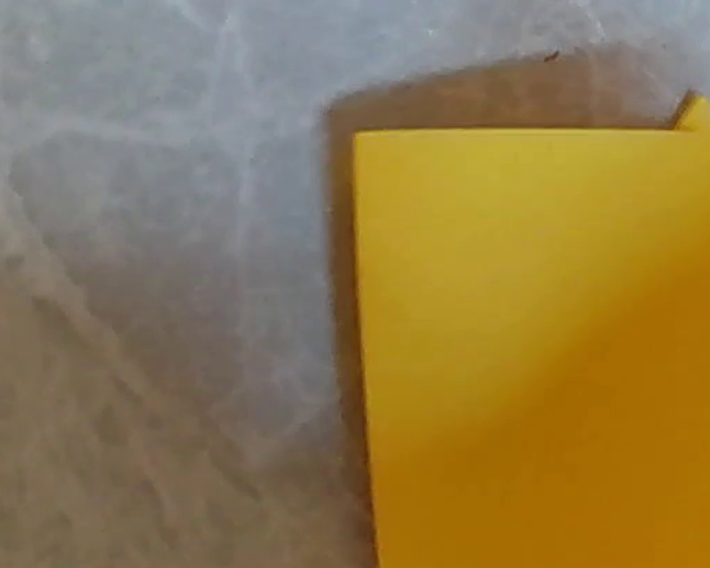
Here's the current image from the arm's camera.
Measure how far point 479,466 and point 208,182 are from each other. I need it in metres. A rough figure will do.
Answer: roughly 0.05 m
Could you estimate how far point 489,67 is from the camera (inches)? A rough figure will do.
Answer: roughly 5 in
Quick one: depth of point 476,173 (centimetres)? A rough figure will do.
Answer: roughly 12 cm
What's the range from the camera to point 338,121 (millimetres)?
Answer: roughly 123 mm
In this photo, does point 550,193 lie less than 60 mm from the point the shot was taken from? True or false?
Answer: false
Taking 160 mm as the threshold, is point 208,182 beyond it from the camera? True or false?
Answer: false
